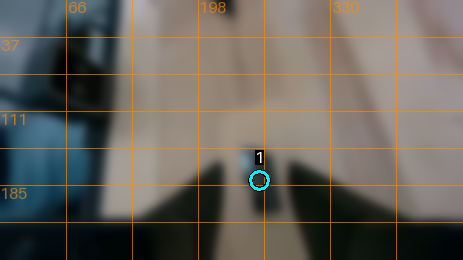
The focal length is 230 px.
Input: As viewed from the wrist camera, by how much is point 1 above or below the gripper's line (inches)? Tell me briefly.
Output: Shift 0.5 in down to line up.
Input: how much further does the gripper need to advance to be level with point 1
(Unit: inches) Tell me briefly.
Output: It's 0.5 in.
